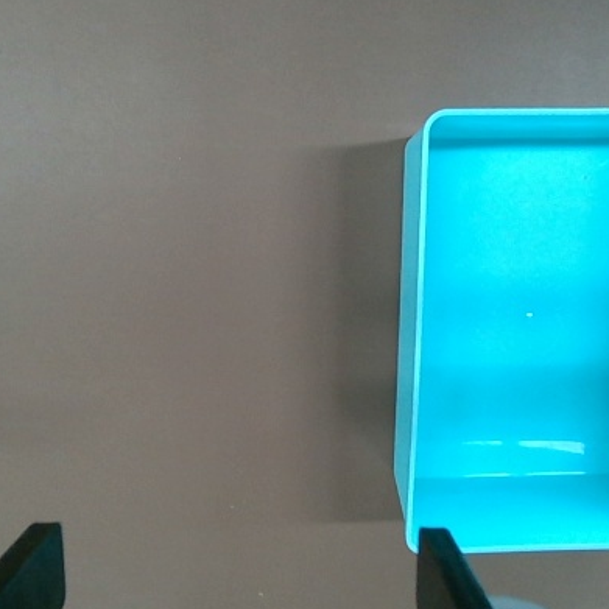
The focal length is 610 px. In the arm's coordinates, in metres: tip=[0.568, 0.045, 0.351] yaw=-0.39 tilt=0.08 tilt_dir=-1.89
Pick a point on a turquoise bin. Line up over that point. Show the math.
Turquoise bin: pixel (587, 245)
Where the gripper would land: (266, 308)
Error right in the image ≈ 0.271 m
Error up in the image ≈ 0.052 m
Image right, in the arm's axes = (cos(yaw), sin(yaw)) = (cos(-0.39), sin(-0.39)) = (0.925, -0.380)
Image up, in the arm's axes = (-sin(yaw), cos(yaw)) = (0.380, 0.925)
Move = error right · image right + error up · image up = 0.271 · (0.925, -0.380) + 0.052 · (0.380, 0.925) = (0.270, -0.055) m
Target = tip + move = (0.568, 0.045) + (0.270, -0.055) = (0.838, -0.010) m
Distance to move = √(0.270² + (-0.055)²) = 0.276 m
Lined up to begin with (within 0.02 m)? 0.276 ≥ 0.02, so no
